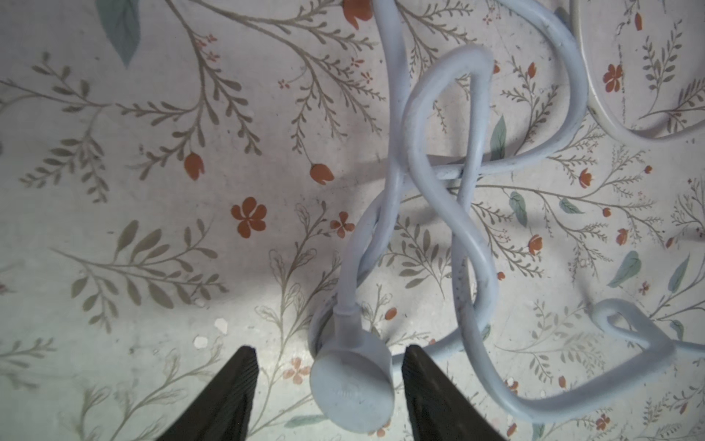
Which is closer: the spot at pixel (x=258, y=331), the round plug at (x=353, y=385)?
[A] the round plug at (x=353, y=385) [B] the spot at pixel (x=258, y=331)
A

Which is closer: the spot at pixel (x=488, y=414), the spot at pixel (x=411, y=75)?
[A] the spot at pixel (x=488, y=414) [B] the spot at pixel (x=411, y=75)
B

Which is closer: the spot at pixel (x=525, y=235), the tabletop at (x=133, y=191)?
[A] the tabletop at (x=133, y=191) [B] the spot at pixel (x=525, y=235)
A

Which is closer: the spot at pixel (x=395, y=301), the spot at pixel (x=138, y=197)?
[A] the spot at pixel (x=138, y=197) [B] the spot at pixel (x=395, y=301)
A

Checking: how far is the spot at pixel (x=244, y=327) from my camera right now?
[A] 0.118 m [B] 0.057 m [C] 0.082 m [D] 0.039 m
A

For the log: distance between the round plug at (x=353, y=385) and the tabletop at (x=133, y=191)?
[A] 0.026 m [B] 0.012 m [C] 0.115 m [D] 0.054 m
C

